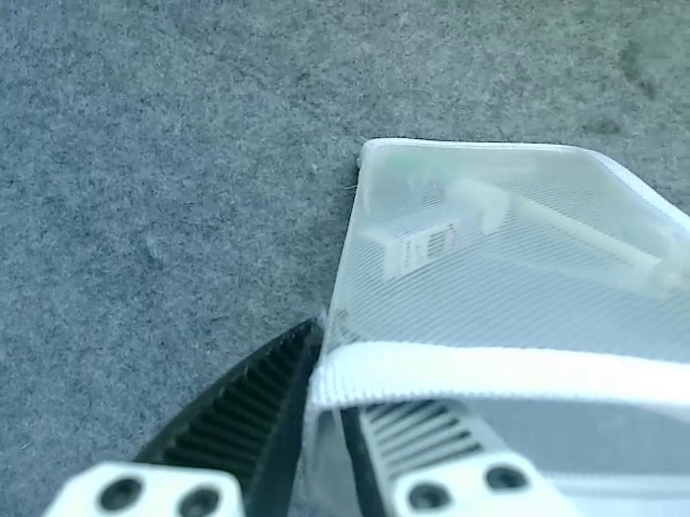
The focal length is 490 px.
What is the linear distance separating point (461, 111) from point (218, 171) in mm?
138

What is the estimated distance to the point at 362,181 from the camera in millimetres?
259

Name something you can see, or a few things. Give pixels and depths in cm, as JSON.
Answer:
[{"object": "pouch", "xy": [506, 271], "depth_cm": 24.6}]

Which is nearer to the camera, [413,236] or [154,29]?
[413,236]

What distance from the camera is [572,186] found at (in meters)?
0.250

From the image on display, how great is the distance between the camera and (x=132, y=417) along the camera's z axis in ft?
0.844

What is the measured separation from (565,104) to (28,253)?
30.6cm

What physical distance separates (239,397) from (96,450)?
0.202m

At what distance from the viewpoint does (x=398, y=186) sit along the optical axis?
0.252m

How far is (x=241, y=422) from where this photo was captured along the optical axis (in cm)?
9.4

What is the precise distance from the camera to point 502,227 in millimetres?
249

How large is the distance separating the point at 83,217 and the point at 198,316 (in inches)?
3.41

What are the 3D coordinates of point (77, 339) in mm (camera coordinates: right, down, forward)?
(-144, 44, 264)

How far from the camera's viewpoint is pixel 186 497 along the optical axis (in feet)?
0.235

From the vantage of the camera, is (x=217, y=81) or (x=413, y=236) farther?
(x=217, y=81)

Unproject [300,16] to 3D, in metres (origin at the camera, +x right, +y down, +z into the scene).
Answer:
(-0.025, -0.139, 0.281)

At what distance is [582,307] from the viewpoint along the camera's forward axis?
0.242 meters
